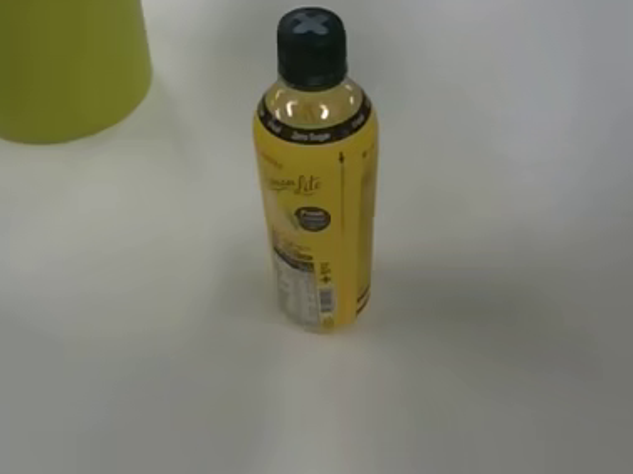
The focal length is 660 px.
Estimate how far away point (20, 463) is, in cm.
38.9
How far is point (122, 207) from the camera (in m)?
0.498
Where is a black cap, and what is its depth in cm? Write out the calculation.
Position in the image: (306, 47)
Edges: (312, 7), (312, 89)
Size in pixels = 89 − 7 = 82 px
Actual size ≈ 3.5 cm
Distance = focal length × actual size ÷ size in pixels = 660 × 3.5 ÷ 82 = 28.2 cm
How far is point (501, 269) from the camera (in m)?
0.472
